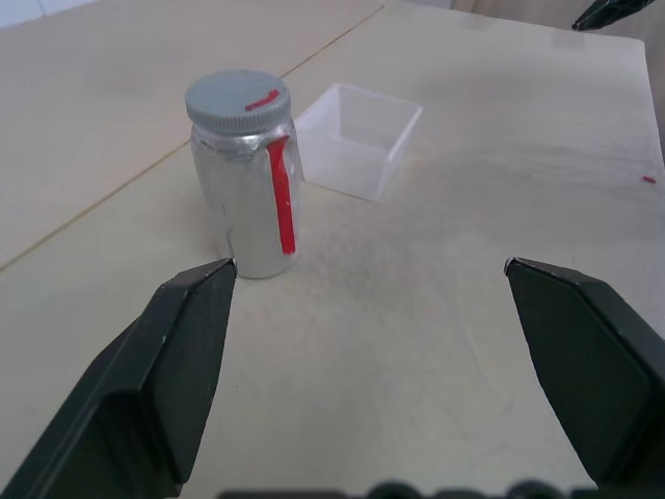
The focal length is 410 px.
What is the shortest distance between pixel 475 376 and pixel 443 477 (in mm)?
54

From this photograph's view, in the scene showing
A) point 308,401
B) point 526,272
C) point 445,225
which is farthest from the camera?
point 445,225

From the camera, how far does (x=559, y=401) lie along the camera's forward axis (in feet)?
0.264

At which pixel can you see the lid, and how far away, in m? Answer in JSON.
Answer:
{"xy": [238, 101], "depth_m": 0.187}

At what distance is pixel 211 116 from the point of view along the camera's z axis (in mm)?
179

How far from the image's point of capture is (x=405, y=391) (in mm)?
200

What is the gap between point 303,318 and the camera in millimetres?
229

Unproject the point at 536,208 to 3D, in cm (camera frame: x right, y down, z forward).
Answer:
(15.4, -3.2, 31.0)

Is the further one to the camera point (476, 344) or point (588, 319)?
point (476, 344)

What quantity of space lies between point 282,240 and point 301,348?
0.204 ft

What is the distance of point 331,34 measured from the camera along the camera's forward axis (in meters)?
0.568

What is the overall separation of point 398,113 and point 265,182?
0.598 feet

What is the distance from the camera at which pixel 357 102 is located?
35.3cm

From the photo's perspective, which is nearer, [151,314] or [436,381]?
[151,314]

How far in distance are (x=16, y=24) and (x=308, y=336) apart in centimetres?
62.3

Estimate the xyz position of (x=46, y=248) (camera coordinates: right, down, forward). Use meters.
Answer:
(-0.183, -0.001, 0.258)

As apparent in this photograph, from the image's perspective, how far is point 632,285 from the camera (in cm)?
25.7

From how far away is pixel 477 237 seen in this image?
0.929 ft
